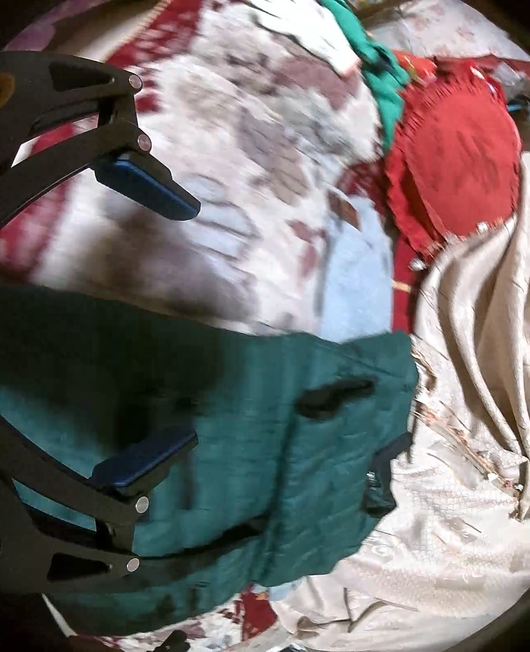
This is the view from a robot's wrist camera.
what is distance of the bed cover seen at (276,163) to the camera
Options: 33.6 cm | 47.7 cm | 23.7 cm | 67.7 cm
23.7 cm
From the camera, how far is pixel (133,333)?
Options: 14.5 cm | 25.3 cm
14.5 cm
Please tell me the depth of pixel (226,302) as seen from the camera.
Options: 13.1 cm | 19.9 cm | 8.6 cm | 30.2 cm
19.9 cm
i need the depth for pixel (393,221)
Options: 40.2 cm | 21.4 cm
40.2 cm
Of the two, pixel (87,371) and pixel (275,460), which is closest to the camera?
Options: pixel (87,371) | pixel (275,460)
pixel (87,371)
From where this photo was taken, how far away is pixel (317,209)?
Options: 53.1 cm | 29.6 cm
29.6 cm
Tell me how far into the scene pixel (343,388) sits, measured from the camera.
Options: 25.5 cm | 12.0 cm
25.5 cm
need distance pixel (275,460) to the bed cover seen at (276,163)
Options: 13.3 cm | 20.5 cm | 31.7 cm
31.7 cm
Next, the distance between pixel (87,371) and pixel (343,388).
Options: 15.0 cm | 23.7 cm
23.7 cm
